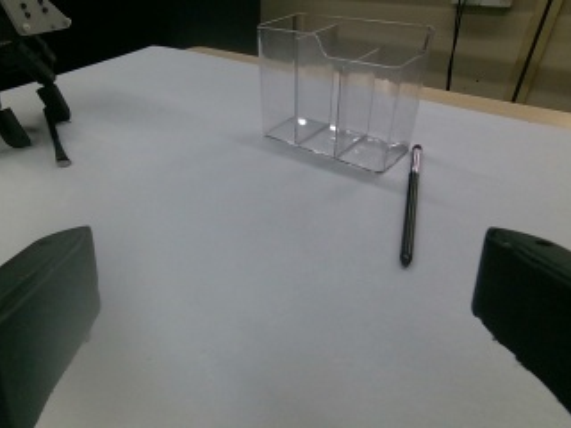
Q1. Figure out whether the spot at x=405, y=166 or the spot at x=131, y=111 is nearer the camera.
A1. That's the spot at x=405, y=166.

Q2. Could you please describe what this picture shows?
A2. A white table holds a clear divided container and a slim dark pen-like item, with dark gripper fingers at the left and right edges and part of a mechanical device at the upper left.

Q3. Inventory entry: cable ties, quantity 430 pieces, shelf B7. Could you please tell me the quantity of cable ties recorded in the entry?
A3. The recorded quantity is 430 pieces.

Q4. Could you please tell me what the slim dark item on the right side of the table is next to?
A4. It is next to a clear container with compartments.

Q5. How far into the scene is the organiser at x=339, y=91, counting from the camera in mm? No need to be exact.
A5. 299 millimetres or so.

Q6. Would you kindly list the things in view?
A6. Clear divided container, dark pen-like item, white table, dark gripper fingers, part of a mechanical device.

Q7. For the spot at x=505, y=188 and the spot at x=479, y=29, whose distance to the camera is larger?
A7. It would be the spot at x=479, y=29.

